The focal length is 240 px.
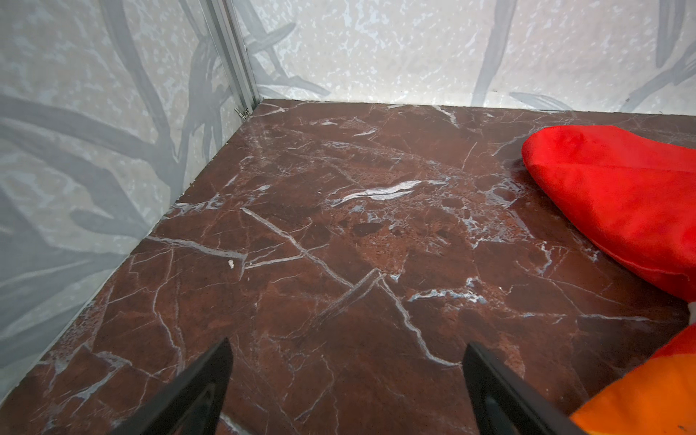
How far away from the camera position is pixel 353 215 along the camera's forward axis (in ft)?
0.776

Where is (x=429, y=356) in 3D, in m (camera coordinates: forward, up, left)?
(0.156, -0.084, -0.053)

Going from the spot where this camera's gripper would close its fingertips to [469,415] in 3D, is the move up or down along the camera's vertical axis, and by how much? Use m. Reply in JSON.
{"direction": "down", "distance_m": 0.054}

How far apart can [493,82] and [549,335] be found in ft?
1.132

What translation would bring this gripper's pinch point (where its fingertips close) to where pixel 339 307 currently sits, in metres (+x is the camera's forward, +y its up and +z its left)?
(0.085, -0.012, 0.005)

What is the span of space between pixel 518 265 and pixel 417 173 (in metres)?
0.126

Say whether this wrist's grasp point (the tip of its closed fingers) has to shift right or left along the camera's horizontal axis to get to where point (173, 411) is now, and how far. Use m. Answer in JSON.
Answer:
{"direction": "left", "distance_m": 0.046}

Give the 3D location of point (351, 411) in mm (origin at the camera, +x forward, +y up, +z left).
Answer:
(141, -105, -3)

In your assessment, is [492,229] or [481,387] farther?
[492,229]

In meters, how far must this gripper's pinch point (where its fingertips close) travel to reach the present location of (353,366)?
0.072

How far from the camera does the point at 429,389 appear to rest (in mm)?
145

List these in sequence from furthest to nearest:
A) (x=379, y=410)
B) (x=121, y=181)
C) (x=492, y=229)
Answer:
(x=121, y=181) → (x=492, y=229) → (x=379, y=410)

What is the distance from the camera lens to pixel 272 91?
440 millimetres

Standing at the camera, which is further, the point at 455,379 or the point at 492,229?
the point at 492,229

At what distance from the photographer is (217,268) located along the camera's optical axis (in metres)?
0.207

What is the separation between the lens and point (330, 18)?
0.350m

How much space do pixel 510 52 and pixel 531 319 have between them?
0.343 meters

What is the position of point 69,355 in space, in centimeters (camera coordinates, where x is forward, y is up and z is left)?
(16.9, -9.0, 19.3)

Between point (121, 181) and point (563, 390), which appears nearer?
point (563, 390)

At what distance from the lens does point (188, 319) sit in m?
0.180

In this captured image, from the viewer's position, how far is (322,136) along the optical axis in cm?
32.8

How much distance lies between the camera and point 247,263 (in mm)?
208

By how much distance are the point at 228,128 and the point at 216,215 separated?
0.236m

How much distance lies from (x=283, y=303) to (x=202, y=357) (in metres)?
0.104

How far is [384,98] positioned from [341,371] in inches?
15.14

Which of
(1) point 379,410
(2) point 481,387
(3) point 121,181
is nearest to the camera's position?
(2) point 481,387

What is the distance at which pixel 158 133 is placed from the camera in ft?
0.996
